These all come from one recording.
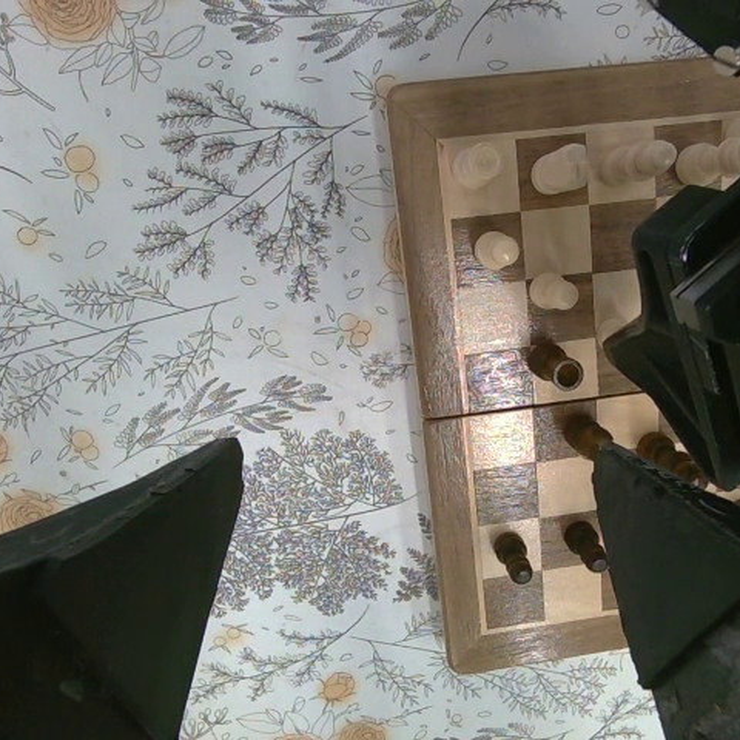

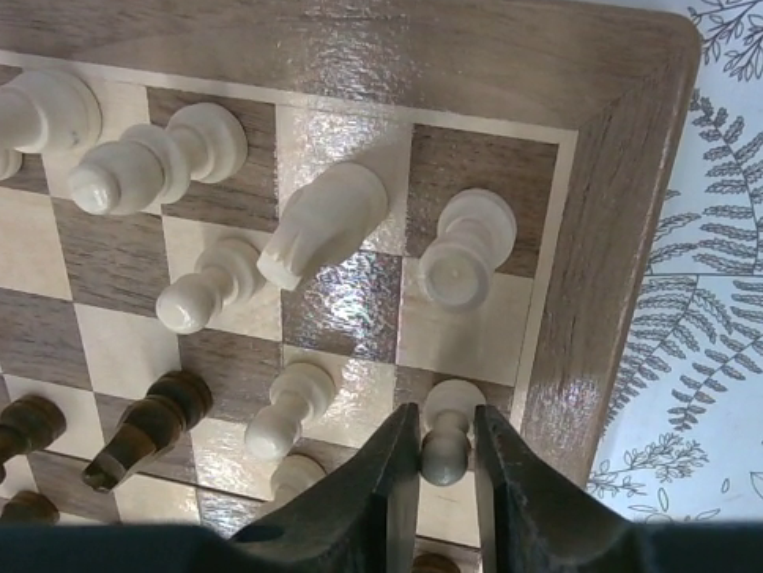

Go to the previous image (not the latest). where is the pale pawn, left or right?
Right
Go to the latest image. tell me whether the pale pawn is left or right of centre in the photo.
Left
